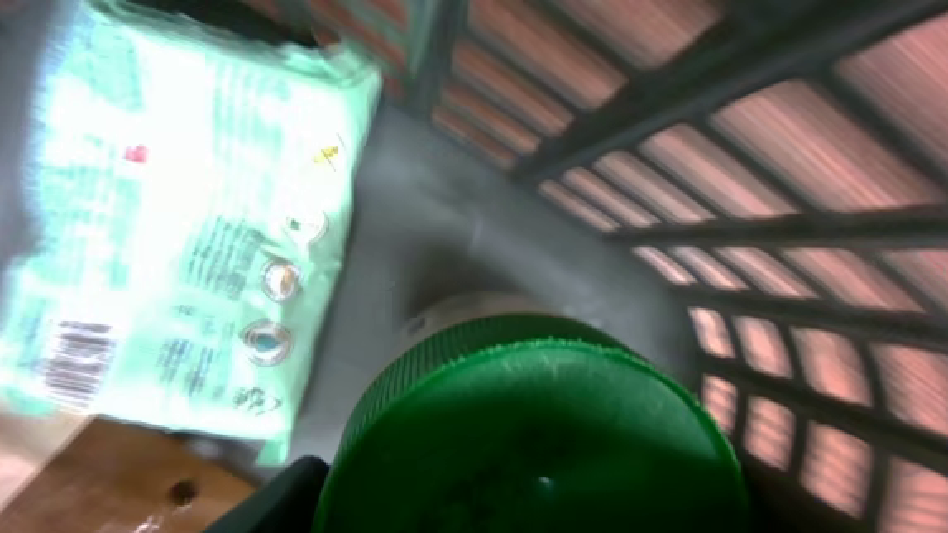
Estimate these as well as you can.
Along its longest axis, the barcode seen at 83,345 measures 2.4 cm.
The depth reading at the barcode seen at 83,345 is 14.2 cm.
